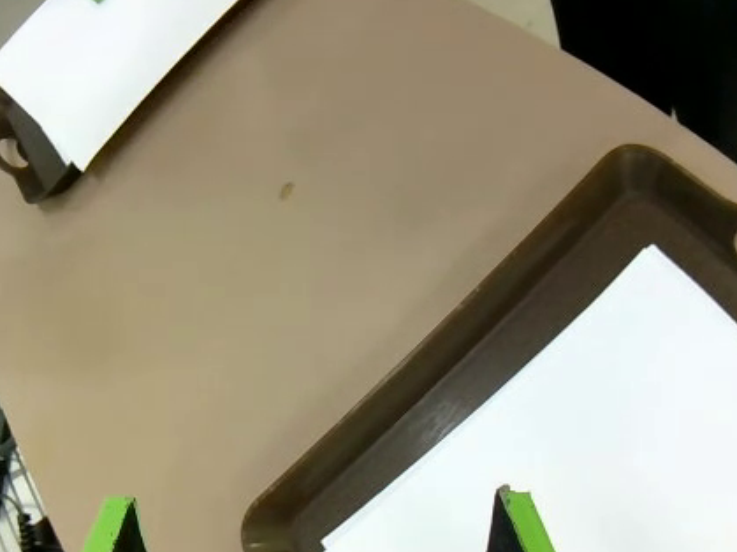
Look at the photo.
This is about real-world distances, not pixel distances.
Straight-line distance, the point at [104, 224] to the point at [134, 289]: 3.8 in.
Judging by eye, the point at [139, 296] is 21.5 in from the camera.
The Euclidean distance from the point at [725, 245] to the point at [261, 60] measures 17.9 in.
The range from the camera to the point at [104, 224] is 23.6 in.
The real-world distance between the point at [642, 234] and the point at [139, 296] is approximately 16.5 in.
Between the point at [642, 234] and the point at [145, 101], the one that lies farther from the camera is the point at [145, 101].
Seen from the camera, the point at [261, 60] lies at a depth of 23.8 in.
